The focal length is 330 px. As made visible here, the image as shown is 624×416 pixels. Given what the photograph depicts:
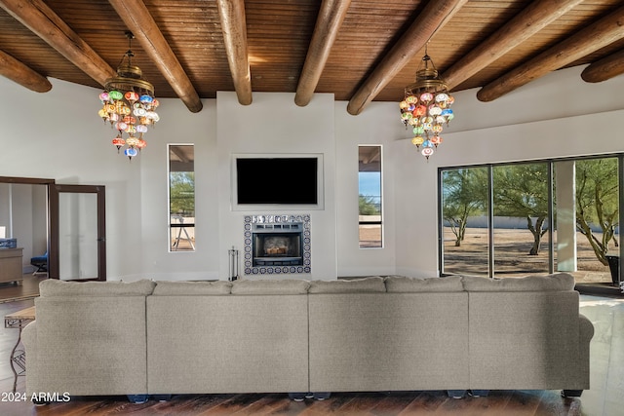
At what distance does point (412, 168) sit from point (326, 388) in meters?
5.73

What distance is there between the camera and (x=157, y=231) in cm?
712

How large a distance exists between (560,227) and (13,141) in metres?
9.93

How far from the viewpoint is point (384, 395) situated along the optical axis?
2.66 meters

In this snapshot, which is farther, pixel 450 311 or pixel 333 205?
pixel 333 205

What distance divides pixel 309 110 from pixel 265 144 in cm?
115

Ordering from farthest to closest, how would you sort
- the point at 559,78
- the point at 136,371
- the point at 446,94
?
the point at 559,78
the point at 446,94
the point at 136,371

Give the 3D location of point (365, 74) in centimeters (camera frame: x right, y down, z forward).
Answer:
(96, -242, 591)

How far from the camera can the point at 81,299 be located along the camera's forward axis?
251cm

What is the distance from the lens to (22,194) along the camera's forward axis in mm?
8805

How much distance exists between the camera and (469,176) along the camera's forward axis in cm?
688

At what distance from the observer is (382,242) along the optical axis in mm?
7578

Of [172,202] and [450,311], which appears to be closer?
[450,311]

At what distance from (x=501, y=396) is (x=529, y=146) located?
198 inches

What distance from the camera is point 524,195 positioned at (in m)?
6.47

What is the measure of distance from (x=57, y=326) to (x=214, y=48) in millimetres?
4056

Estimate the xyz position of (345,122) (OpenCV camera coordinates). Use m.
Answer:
(0.77, -1.97, 7.49)

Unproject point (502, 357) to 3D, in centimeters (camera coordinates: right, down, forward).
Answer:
(149, 117, 255)

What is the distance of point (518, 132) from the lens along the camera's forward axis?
20.2ft

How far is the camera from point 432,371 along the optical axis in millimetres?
2549

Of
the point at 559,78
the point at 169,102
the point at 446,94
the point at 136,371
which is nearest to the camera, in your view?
the point at 136,371

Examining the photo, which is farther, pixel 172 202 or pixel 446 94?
pixel 172 202

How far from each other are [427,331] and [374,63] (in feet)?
14.6
